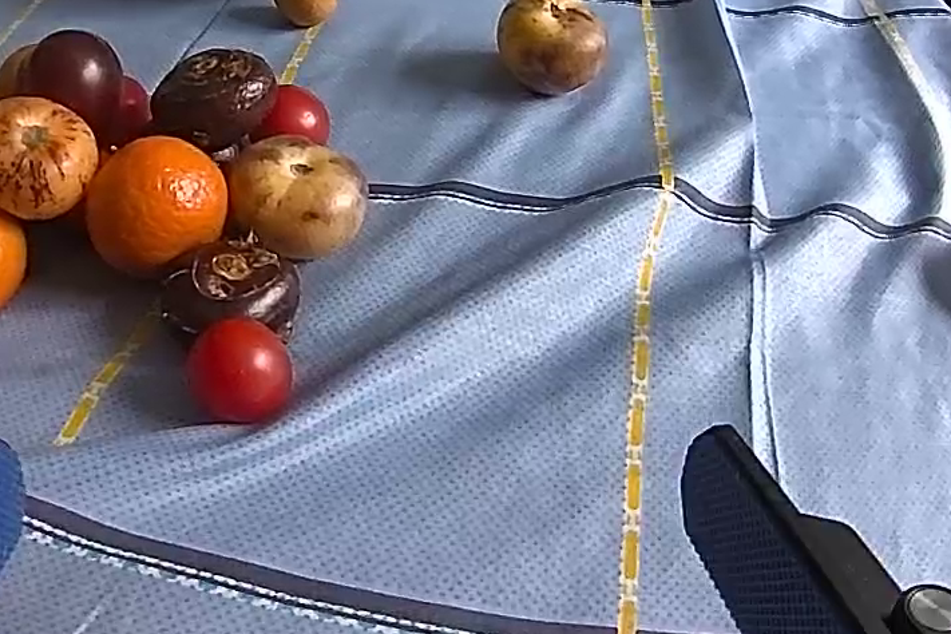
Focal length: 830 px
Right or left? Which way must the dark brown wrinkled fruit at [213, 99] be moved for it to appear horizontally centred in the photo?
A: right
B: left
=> A
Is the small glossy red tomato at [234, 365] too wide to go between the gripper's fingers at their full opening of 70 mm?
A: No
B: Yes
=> A
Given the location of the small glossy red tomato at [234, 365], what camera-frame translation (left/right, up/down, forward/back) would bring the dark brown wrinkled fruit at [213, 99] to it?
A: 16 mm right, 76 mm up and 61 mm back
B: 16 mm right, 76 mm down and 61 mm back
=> B
